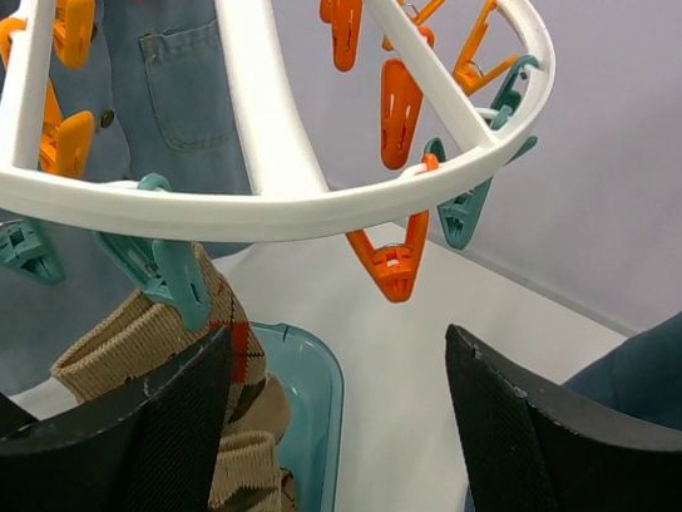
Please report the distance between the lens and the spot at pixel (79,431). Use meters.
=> About 0.074 meters from the camera.
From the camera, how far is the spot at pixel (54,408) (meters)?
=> I'd estimate 0.558 meters.
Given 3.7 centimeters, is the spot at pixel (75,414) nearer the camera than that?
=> nope
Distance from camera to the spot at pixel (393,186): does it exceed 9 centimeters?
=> yep
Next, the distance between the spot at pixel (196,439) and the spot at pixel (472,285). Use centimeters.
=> 70.9 centimeters
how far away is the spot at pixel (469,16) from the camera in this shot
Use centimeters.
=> 61.9 centimeters from the camera.
